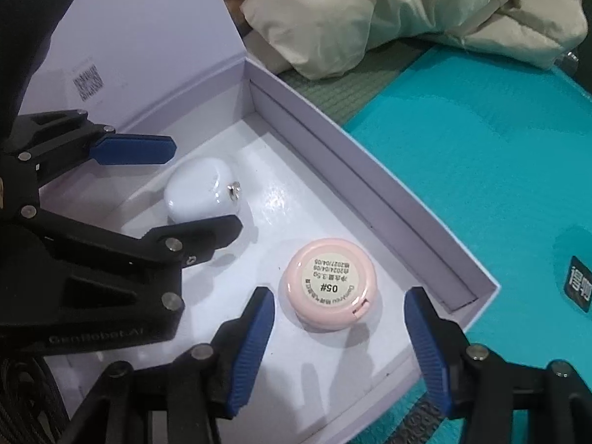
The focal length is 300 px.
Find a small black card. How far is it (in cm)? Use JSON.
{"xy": [579, 283], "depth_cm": 18.6}
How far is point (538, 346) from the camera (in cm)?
16.6
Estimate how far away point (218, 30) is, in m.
0.172
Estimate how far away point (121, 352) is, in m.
0.148
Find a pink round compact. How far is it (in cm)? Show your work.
Location: (331, 278)
Endpoints: (331, 238), (331, 329)
Apparent size = 329 - 238 = 91 px
Actual size ≈ 4.8 cm
Depth = focal length · actual size / apparent size = 300 · 4.8 / 91 = 15.8 cm
